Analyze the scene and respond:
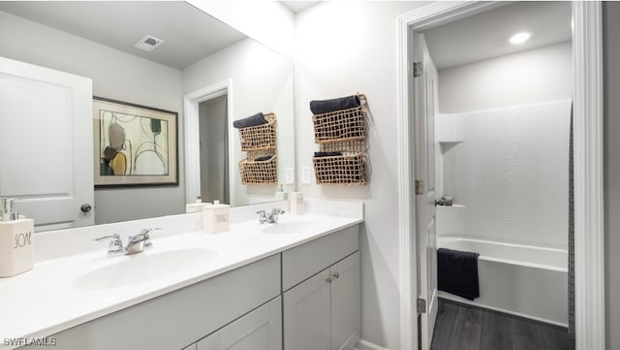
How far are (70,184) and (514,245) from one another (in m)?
3.44

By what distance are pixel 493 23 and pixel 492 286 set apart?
82.9 inches

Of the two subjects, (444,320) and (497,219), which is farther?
(497,219)

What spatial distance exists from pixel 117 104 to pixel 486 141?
3213 mm

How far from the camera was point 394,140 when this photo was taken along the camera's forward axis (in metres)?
1.60

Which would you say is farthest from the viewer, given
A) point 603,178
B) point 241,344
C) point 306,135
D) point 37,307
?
point 306,135

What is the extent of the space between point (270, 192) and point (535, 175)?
2.57 m

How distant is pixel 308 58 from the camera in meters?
1.97

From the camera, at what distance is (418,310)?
5.31 ft

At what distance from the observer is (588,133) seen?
3.77 feet

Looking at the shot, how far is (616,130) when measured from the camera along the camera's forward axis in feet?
3.70

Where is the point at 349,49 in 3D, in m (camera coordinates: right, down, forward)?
(0.26, -0.82, 1.76)

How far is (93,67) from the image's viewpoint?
1094 millimetres

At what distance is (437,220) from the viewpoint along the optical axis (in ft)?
9.79

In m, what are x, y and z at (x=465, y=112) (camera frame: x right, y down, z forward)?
(1.73, -0.69, 2.98)

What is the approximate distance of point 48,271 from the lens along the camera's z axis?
0.84 m

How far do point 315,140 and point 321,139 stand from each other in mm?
52

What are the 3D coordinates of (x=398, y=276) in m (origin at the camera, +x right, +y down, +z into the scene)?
(0.53, 0.61, 1.60)

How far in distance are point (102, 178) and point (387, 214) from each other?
1.46 metres

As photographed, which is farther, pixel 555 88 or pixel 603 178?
pixel 555 88

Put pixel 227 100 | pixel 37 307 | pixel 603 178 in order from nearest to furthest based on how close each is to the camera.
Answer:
pixel 37 307
pixel 603 178
pixel 227 100

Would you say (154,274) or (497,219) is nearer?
(154,274)

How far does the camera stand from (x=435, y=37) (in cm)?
229
